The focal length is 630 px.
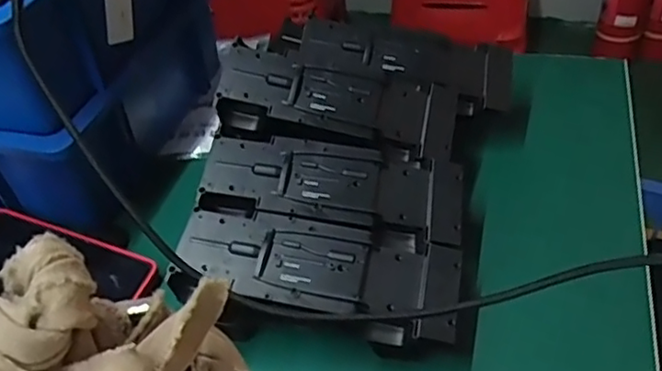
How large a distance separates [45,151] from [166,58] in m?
0.19

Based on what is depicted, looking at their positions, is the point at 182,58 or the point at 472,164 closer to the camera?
the point at 472,164

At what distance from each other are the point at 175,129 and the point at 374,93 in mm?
243

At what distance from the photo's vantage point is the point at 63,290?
0.14 m

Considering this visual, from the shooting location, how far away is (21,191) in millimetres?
549

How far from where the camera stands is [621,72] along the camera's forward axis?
0.64 m

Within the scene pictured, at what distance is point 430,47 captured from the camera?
0.58 m

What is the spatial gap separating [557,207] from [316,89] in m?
0.23

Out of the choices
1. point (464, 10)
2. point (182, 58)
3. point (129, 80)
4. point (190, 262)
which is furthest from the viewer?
point (464, 10)

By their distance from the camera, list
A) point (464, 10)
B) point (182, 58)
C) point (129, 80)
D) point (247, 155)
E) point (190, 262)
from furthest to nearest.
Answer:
1. point (464, 10)
2. point (182, 58)
3. point (129, 80)
4. point (247, 155)
5. point (190, 262)

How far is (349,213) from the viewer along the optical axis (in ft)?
1.50

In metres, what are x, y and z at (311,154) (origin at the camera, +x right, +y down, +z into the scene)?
(-0.015, -0.024, 0.482)

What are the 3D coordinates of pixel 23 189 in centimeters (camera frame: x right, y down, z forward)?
(-26.6, 0.4, 54.6)

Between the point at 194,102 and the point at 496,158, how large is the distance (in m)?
0.33

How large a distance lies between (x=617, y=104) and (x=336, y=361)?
0.38 meters

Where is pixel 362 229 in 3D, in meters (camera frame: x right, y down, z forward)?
(0.023, 0.031, 0.448)

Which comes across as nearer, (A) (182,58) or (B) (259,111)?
(B) (259,111)

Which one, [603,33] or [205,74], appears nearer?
[205,74]

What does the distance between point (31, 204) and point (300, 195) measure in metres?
0.26

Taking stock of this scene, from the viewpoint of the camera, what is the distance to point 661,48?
75.48 inches

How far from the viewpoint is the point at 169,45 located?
631mm

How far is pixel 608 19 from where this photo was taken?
1.86 meters

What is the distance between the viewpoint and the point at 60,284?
14.4cm
